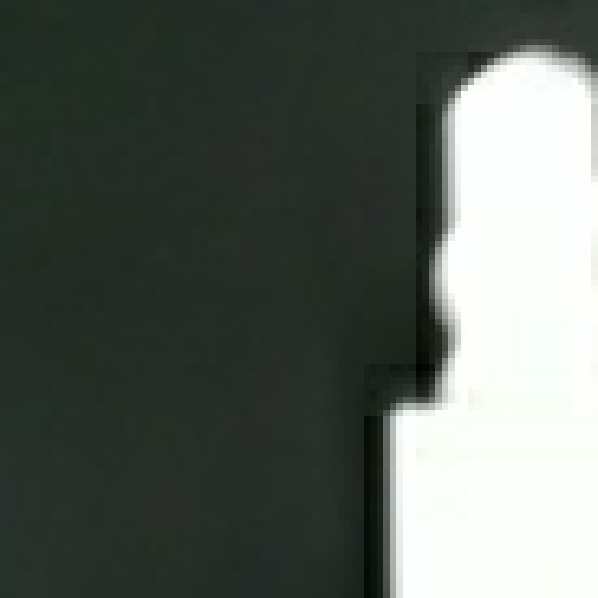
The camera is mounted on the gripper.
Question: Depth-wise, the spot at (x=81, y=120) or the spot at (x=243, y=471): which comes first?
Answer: The spot at (x=243, y=471) sits closer.

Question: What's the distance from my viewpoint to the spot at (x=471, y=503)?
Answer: Its depth is about 10.9 centimetres.

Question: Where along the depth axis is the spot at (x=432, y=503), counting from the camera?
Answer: Estimated at 11.0 centimetres.

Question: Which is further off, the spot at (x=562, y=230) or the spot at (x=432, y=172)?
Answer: The more distant is the spot at (x=432, y=172).

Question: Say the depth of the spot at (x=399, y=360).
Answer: 15.6 centimetres from the camera.

